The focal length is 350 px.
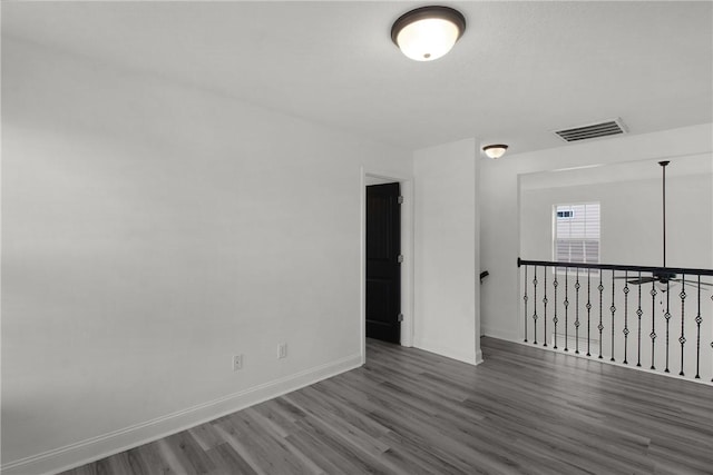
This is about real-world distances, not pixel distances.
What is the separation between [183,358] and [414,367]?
2.33 m

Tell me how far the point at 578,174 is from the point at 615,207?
0.97 meters

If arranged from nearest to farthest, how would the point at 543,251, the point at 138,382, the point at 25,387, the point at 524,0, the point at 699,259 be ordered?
the point at 524,0 → the point at 25,387 → the point at 138,382 → the point at 699,259 → the point at 543,251

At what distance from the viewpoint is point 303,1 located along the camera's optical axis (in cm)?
165

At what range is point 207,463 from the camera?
2170 millimetres

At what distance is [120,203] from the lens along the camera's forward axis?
2.29m

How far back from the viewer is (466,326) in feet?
13.0

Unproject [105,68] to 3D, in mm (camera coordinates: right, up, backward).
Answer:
(-1629, 1098, -2250)

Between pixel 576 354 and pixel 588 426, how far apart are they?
1.82 metres

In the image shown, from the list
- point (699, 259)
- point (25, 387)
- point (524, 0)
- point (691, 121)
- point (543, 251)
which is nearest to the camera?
point (524, 0)

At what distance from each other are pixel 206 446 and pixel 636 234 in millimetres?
7784

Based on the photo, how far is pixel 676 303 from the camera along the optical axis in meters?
6.14

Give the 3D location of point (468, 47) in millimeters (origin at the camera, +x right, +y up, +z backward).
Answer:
(662, 1127, -2053)

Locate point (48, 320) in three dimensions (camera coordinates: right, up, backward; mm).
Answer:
(-1820, -494, -2051)

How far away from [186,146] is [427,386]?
2.95m

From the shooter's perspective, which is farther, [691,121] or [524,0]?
[691,121]

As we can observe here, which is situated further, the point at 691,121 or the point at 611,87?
the point at 691,121

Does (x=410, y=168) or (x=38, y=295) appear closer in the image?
(x=38, y=295)

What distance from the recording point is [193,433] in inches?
98.3

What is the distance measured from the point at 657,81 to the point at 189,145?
346 cm

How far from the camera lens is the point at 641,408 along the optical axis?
2.87 meters

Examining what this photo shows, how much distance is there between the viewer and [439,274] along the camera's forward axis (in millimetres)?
4234

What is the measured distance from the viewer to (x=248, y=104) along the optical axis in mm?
2930
